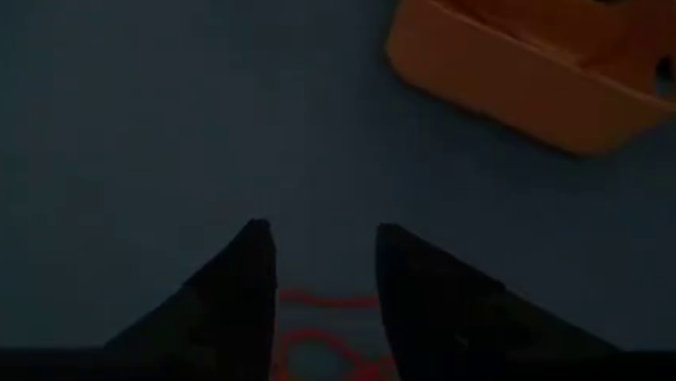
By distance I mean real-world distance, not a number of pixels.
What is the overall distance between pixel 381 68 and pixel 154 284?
0.592ft

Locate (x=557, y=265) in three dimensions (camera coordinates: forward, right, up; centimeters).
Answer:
(25.8, 10.4, -3.6)

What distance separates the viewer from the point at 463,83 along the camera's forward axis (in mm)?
267

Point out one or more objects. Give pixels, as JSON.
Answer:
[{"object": "red rubber band", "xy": [319, 361]}]

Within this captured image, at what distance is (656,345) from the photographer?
9.83 inches

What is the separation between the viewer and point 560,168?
0.298 meters

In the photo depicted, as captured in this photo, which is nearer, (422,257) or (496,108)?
(422,257)

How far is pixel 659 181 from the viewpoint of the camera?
31.8 cm

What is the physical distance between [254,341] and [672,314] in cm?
25.5

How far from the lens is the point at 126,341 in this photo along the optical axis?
0.198 ft

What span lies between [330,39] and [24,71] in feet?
0.543

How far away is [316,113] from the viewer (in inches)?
10.38

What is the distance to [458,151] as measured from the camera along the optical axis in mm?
280

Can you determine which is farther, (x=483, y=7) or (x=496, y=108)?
(x=483, y=7)

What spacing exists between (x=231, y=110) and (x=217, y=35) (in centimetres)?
5.5

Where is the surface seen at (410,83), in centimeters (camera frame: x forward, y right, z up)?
(28.5, 3.9, 5.9)

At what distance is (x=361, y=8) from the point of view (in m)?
0.324

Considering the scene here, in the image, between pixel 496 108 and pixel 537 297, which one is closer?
pixel 537 297
